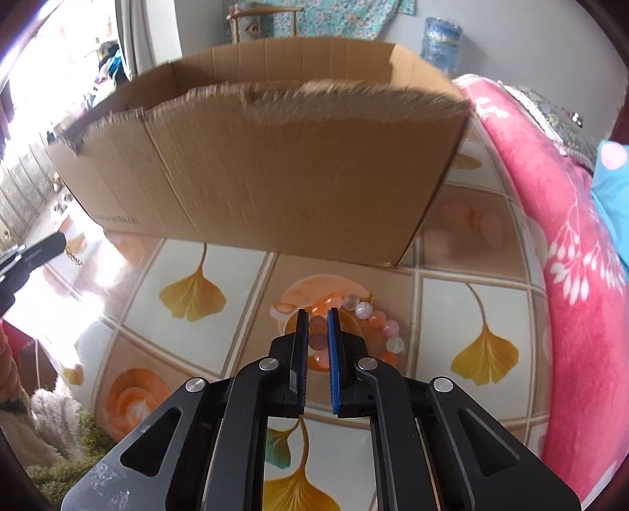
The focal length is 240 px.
* **the slick tile-patterned cloth at (464,315) distance from lens:** 0.127 m
* **camera-to-point at (165,369) distance:** 0.112 m
* **measured distance the slick tile-patterned cloth at (464,315) to the point at (441,253):** 0.046 m
* **the point at (479,384) depth:** 0.103 m
* **camera depth of the point at (441,253):** 0.152 m
* **straight-line distance the point at (276,349) to the point at (431,360):** 0.085 m
* **the point at (276,349) distance from lens:** 0.088 m
* **camera range to the point at (272,264):** 0.150 m
